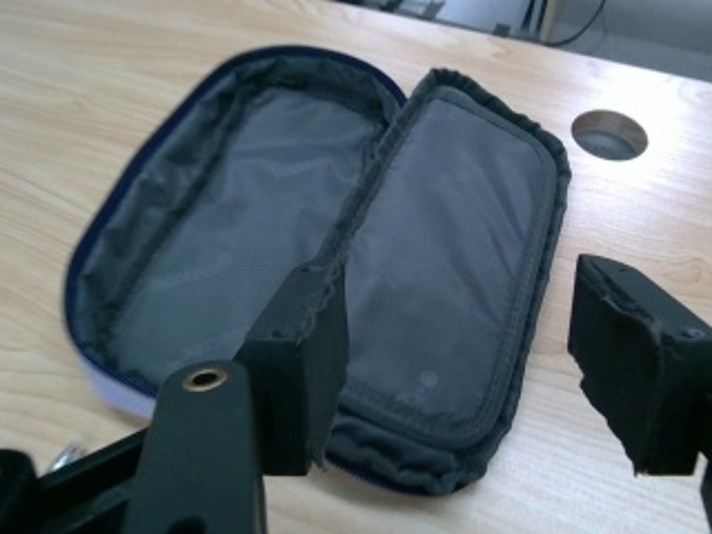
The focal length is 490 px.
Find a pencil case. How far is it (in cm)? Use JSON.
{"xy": [297, 161], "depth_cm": 28.2}
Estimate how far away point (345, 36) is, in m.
0.379
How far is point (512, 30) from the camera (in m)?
1.424
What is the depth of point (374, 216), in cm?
22.2
